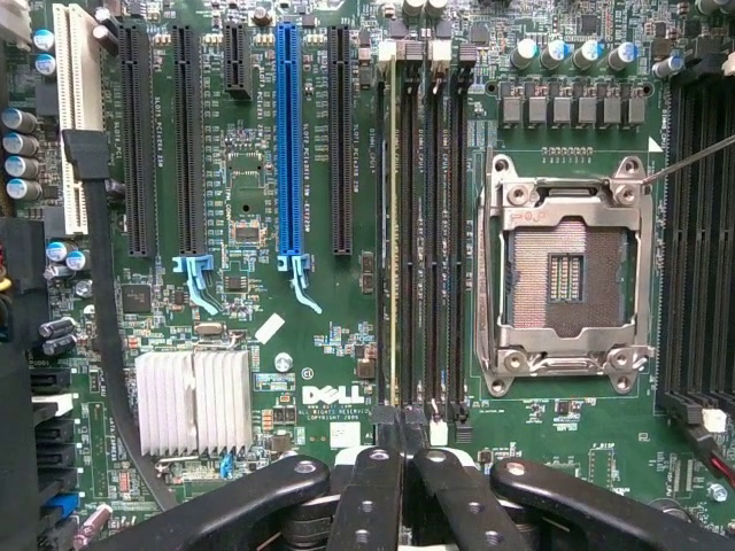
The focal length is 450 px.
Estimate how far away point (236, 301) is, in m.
0.192
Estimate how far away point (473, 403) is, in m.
0.198
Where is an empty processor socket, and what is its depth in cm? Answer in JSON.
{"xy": [563, 276], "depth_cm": 19.2}
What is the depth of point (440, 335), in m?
0.193
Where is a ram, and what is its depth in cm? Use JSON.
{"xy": [395, 230], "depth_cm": 18.9}
